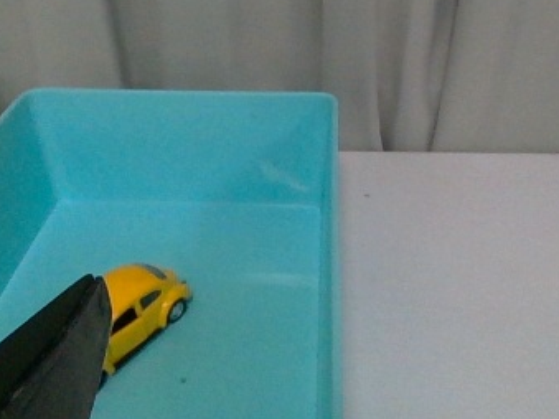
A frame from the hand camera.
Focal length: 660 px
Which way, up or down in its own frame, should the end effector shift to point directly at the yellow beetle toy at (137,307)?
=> You'd move down.
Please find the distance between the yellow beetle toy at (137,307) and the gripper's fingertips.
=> Around 0.303 m, I'd say.
